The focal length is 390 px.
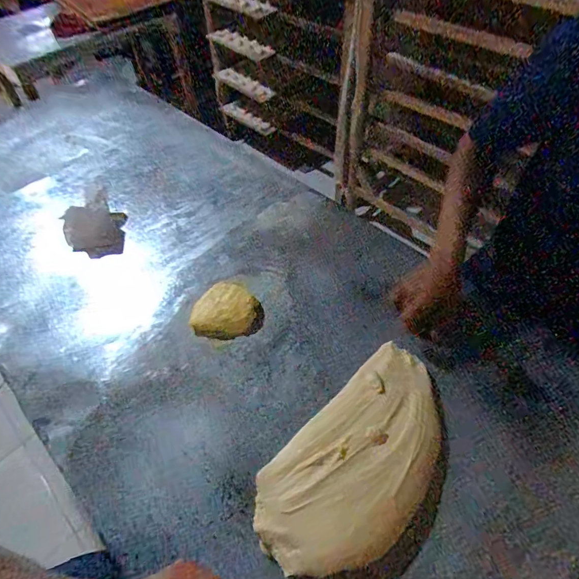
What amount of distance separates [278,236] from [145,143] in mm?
509

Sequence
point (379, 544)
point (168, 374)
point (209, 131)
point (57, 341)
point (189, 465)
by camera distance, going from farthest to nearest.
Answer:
point (209, 131)
point (57, 341)
point (168, 374)
point (189, 465)
point (379, 544)

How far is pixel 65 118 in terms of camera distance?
1150 mm

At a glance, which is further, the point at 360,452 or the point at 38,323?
the point at 38,323

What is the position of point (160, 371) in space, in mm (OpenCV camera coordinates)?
(-196, 125, 593)

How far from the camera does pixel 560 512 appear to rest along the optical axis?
0.46 metres

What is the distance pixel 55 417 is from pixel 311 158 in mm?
1154

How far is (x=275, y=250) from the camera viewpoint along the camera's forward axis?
740mm

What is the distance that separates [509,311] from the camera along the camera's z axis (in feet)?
1.84

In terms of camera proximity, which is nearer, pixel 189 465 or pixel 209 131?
pixel 189 465

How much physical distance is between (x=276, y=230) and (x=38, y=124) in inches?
37.81

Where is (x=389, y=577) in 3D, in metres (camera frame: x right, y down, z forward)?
(0.109, 0.314, 0.429)

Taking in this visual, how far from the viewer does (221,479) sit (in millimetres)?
496

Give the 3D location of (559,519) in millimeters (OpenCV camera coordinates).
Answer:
(311, 265, 455)

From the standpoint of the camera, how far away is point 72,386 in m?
0.59

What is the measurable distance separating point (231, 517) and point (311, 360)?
23.6cm

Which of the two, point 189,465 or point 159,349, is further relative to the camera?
point 159,349

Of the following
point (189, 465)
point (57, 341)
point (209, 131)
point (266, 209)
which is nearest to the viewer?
point (189, 465)

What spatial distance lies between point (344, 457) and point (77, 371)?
42.0cm

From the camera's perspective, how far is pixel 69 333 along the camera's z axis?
655 mm

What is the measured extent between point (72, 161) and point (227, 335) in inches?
29.19

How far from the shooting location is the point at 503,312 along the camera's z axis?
0.57 metres

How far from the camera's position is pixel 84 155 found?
3.351ft
